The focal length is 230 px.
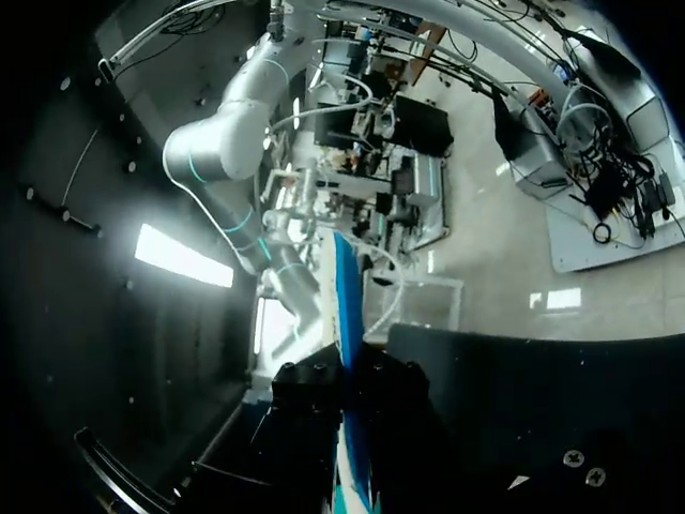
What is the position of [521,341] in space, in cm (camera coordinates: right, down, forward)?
(21.3, 9.6, 20.6)

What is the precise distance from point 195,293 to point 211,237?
992 millimetres

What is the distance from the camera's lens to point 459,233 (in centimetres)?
149.6

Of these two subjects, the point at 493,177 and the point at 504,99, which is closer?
the point at 504,99

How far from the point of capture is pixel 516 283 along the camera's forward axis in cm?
89.6

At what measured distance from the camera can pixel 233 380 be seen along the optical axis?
4.331 meters

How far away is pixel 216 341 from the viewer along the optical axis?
12.548ft

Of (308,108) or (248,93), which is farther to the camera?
(308,108)

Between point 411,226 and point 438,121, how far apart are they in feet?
3.578

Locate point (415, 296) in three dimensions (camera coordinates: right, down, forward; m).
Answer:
(0.595, 0.292, 1.934)

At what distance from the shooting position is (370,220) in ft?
10.678

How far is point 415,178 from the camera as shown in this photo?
1.702m

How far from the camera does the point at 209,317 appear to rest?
3.575 meters

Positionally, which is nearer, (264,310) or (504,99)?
(504,99)

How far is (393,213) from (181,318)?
3360mm

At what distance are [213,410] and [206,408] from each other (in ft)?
1.037

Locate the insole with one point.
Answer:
[345, 343]

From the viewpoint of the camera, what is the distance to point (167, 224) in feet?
7.006
